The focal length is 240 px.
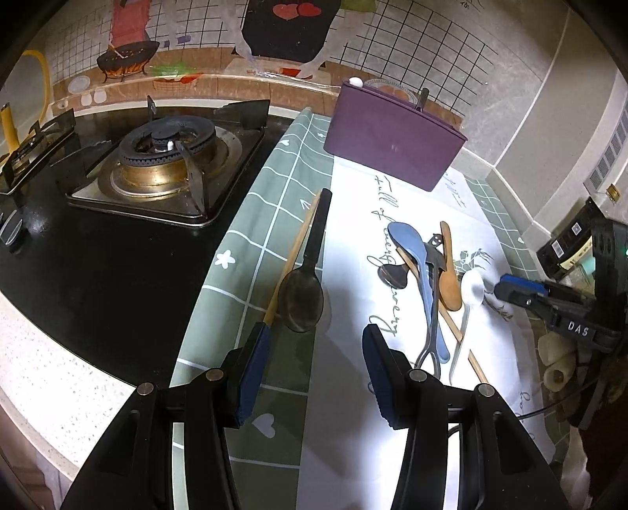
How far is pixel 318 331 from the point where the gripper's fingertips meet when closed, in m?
0.033

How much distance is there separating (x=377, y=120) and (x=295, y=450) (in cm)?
34.4

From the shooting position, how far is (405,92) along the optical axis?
0.360m

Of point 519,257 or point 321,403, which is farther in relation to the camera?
point 519,257

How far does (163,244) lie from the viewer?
0.162 meters

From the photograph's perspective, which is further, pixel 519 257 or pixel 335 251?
pixel 519 257

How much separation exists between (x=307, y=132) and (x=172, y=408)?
14.04 inches

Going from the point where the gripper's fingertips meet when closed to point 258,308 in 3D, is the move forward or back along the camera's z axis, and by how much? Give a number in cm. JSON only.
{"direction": "forward", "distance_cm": 2.2}

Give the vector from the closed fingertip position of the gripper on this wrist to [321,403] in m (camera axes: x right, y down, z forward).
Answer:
(0.005, 0.050, 0.002)

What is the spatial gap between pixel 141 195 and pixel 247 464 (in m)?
0.237

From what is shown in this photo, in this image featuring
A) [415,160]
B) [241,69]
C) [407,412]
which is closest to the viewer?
[407,412]

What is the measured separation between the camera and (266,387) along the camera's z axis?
128 millimetres

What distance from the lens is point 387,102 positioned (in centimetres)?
24.1

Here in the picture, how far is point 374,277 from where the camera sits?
203 mm

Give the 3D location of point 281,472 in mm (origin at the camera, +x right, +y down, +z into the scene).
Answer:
(-19, 118, 99)

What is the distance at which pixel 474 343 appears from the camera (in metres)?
0.187

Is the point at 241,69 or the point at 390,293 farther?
the point at 241,69

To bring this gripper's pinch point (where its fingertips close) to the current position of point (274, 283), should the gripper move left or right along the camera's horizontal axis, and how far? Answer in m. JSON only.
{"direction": "left", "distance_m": 0.028}

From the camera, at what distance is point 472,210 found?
352 mm

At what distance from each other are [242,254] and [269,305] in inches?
1.59

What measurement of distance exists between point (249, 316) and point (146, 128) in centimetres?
26.0

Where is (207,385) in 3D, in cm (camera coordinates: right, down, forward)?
(-3.6, 4.0, 6.9)

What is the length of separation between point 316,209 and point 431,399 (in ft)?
0.656

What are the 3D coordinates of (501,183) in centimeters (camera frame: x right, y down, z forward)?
(42.9, -18.9, 41.0)

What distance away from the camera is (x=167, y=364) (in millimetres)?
118

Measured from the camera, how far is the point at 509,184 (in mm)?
395

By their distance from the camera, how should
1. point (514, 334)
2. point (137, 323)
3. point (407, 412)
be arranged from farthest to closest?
point (514, 334) > point (137, 323) > point (407, 412)
